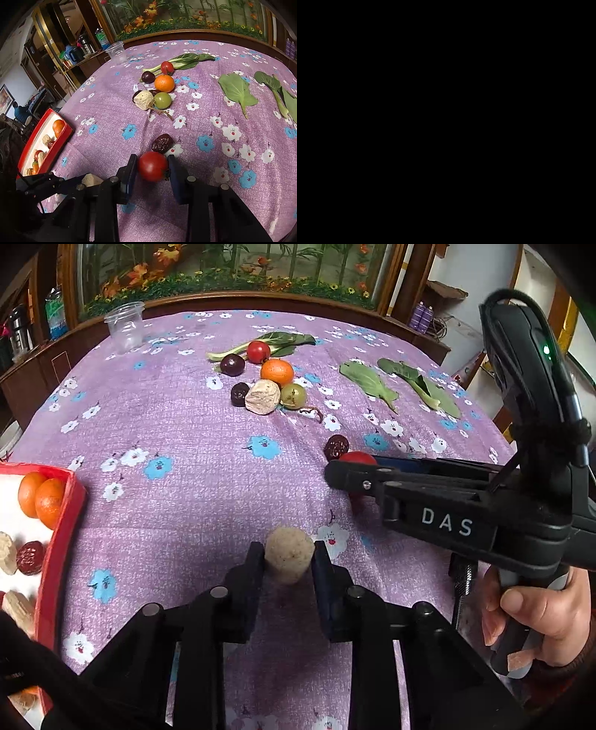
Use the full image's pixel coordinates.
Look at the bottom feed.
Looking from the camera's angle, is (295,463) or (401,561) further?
(295,463)

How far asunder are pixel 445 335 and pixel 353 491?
1.881 meters

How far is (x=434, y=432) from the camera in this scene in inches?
8.94

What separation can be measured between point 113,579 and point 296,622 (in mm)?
114

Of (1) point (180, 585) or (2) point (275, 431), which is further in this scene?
(2) point (275, 431)

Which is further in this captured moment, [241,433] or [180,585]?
[241,433]

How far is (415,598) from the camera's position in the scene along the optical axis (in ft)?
0.413

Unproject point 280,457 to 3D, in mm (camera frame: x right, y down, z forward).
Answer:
(-5, -25, 179)

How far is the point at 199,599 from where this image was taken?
72 mm

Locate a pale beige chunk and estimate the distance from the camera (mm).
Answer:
(288,557), 106 mm

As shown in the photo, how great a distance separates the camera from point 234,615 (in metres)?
0.070

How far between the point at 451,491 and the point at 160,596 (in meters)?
0.151

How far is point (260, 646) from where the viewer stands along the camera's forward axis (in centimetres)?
10.1

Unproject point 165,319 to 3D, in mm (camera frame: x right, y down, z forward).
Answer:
(-292, -404, 380)

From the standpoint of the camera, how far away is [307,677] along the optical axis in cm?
9.2

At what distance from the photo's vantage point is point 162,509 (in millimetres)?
138

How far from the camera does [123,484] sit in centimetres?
14.2

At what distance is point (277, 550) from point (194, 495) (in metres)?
0.075
